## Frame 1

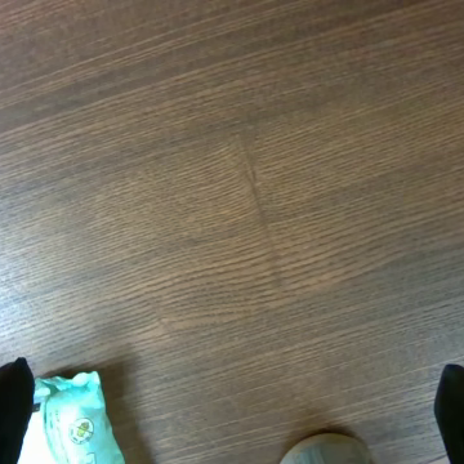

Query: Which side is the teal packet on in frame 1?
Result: left
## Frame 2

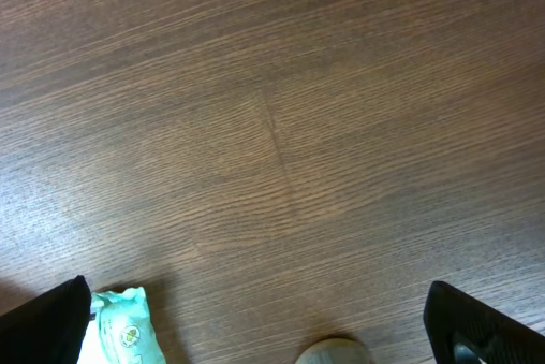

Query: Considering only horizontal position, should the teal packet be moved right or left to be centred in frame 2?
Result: right
